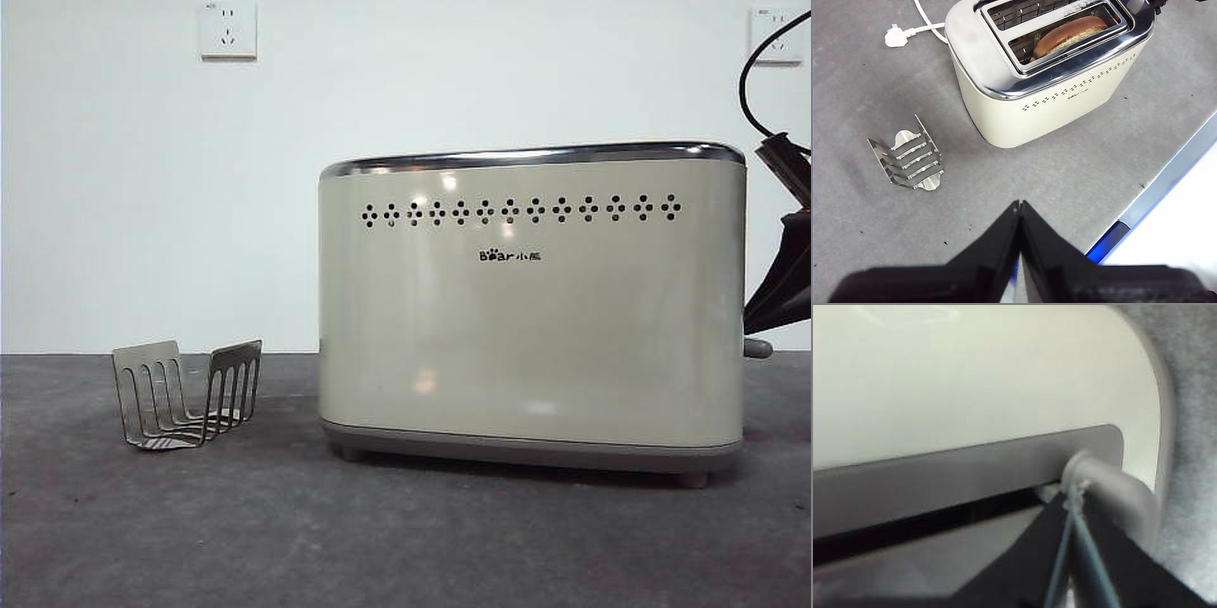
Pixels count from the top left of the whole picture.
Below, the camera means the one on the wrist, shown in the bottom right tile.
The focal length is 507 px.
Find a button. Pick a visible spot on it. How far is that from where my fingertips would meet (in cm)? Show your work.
Where the fingertips would meet: pixel (1083, 501), depth ≈ 13.4 cm
Button: pixel (1103, 477), depth ≈ 13.6 cm
Ahead = object depth - fingertip depth = 13.6 - 13.4 = 0.2 cm
Right of the fingertips ≈ 0.5 cm
Down from the fingertips ≈ -0.6 cm
Total distance = sqrt(ahead^2 + right^2 + down^2) = sqrt(0.2^2 + 0.5^2 + (-0.6)^2) = 0.8 cm
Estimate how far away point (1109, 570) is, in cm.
9.0
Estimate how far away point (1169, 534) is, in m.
0.21
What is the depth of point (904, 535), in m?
0.12
